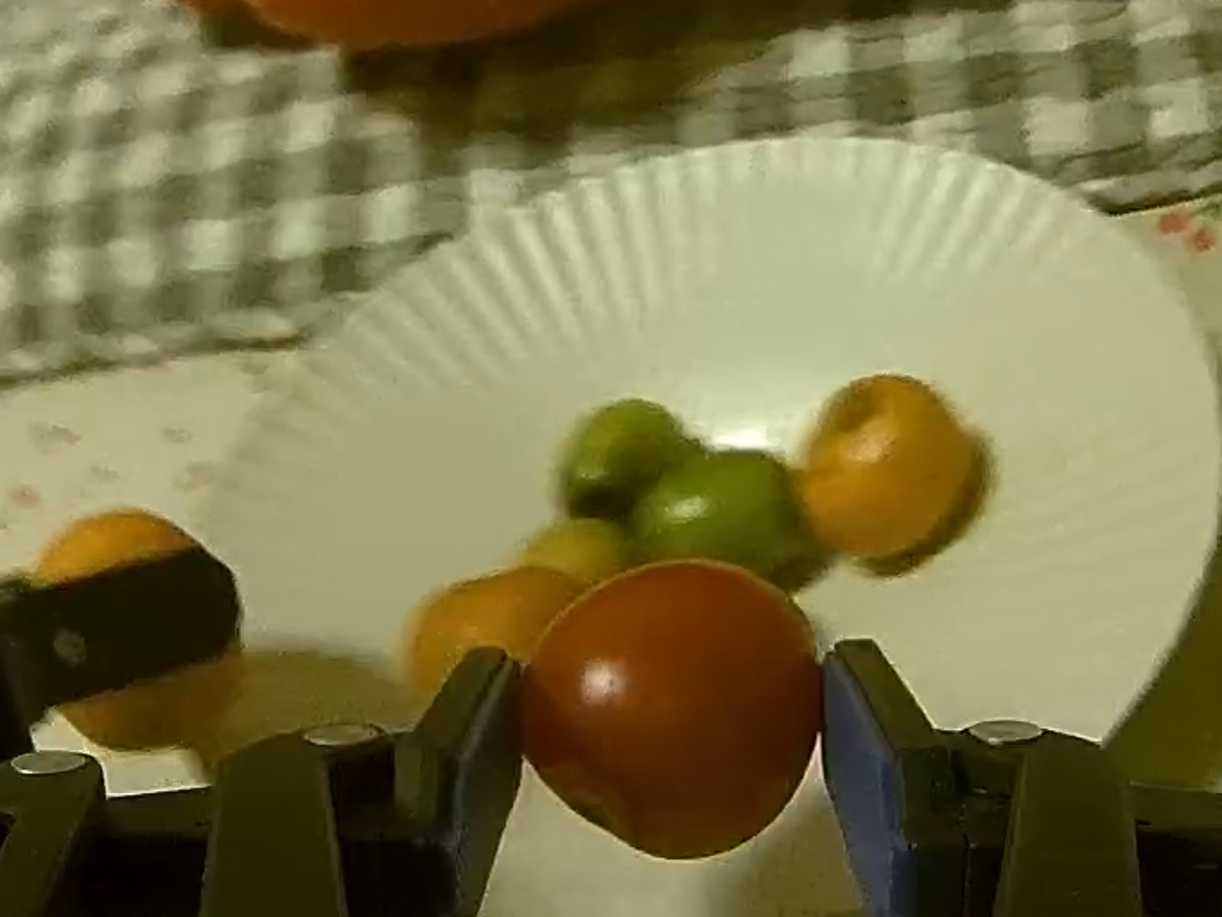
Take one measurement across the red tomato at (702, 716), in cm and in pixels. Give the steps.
Real span ≈ 3.0 cm
Endpoints: (551, 624), (802, 777)
Span in pixels = √((802 - 551)² + (777 - 624)²) = 294 px
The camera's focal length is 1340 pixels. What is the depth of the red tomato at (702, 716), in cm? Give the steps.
Distance from the camera = focal length × real span / span in pixels = 1340 × 3.0 / 294 = 13.7 cm
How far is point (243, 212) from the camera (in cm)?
38.8
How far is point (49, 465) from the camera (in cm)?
38.4
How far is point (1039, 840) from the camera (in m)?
0.080
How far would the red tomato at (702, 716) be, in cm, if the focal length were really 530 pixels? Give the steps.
Distance from the camera = focal length × real span / span in pixels = 530 × 3.0 / 294 = 5.4 cm
